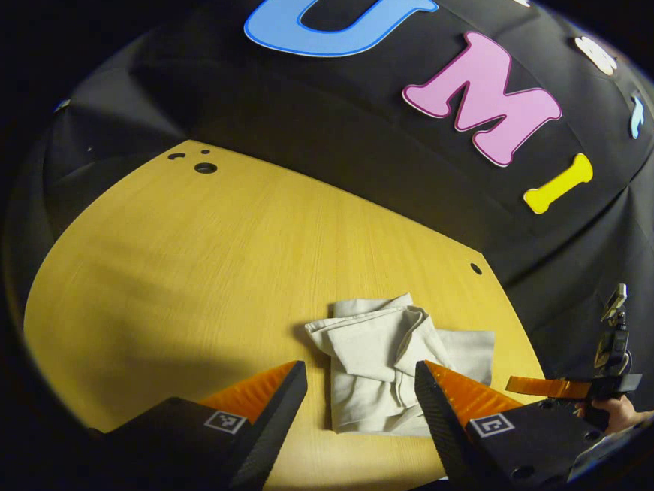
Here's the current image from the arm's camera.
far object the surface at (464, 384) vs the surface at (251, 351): The surface at (251, 351).
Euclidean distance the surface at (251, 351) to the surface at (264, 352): 1.6 cm.
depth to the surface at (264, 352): 26.2 cm.
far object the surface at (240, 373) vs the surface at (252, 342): The surface at (252, 342).
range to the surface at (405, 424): 20.8 cm.
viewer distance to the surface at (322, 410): 22.3 cm.
